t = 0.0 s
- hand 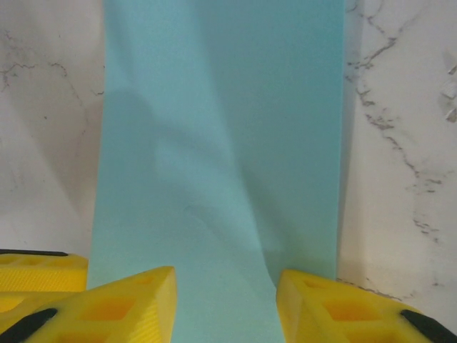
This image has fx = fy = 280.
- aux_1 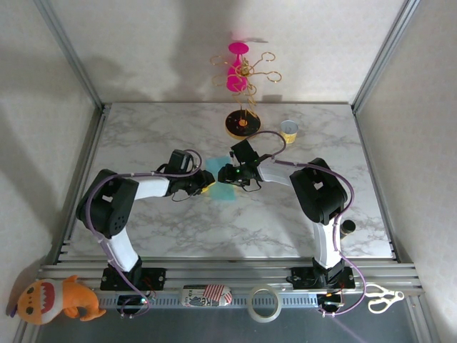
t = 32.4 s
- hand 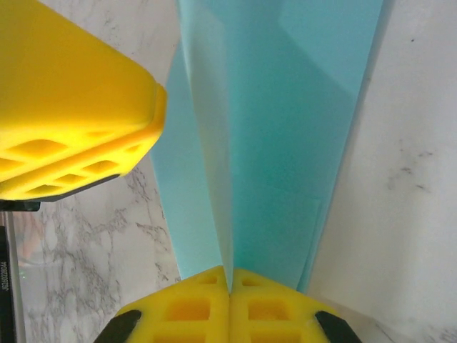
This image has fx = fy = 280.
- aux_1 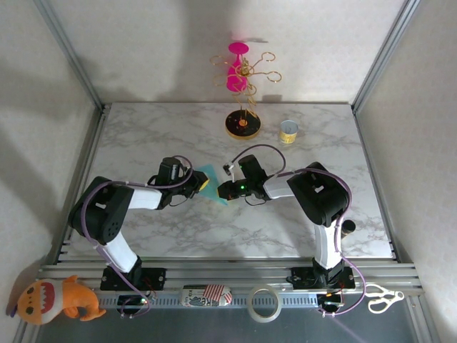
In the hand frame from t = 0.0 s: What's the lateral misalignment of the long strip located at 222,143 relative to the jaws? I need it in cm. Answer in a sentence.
It's 0.3 cm left.
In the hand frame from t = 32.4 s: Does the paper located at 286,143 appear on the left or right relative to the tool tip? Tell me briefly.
Hmm, right.
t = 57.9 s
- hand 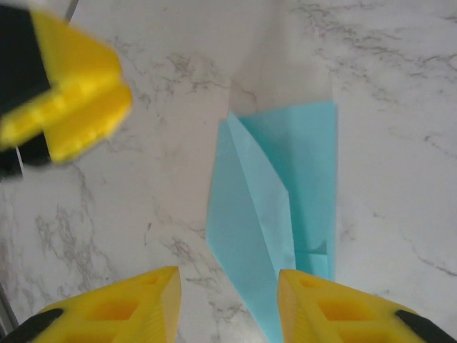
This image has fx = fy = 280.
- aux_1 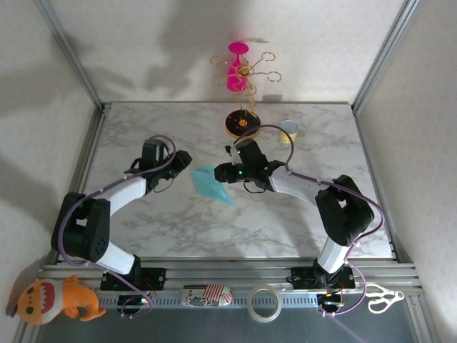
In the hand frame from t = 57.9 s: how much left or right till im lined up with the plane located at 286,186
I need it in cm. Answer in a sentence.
It's 3.8 cm right.
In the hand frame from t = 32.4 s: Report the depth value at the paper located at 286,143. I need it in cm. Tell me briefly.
About 9.5 cm from the camera.
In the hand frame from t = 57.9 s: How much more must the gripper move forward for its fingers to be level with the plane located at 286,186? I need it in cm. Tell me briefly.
Looks like 10.6 cm.
